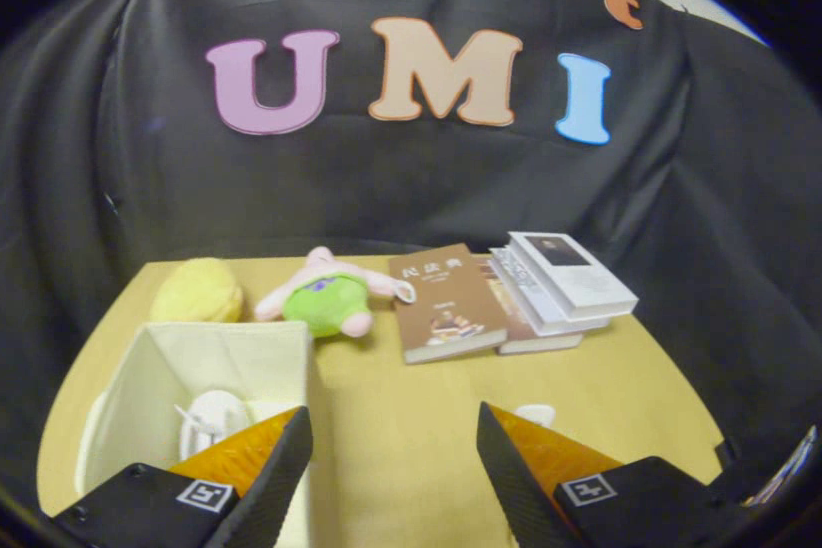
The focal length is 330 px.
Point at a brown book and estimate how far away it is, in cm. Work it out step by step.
Position in the image: (447, 304)
Edges: (397, 313), (493, 293)
Span in the image = √((493 - 397)² + (313 - 293)²) = 98 px
Physical span ≈ 16.6 cm
Depth = focal length · physical span / span in the image = 330 · 16.6 / 98 = 55.9 cm
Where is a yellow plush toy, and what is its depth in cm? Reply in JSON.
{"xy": [197, 292], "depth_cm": 47.0}
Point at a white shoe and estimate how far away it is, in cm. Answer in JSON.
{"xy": [212, 421], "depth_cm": 30.7}
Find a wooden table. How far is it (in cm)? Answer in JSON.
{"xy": [400, 456], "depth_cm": 35.8}
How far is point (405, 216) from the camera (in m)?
0.812
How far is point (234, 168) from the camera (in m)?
0.669
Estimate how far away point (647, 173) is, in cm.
71.7
